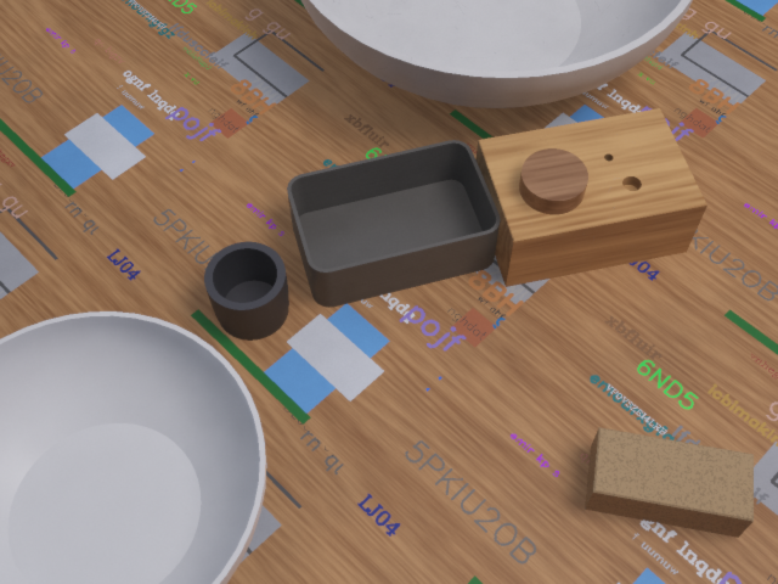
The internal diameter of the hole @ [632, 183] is 1 cm.
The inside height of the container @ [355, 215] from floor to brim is 3 cm.
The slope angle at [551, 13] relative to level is 0°.
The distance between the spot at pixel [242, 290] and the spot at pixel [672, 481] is 24 cm.
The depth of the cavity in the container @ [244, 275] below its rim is 3 cm.
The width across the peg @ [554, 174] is 3 cm.
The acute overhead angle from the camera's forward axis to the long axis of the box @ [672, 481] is 78°.
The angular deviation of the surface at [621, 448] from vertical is 90°.
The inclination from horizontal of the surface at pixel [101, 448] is 0°.
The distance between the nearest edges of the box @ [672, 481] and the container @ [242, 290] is 17 cm.
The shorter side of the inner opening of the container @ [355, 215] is 6 cm.
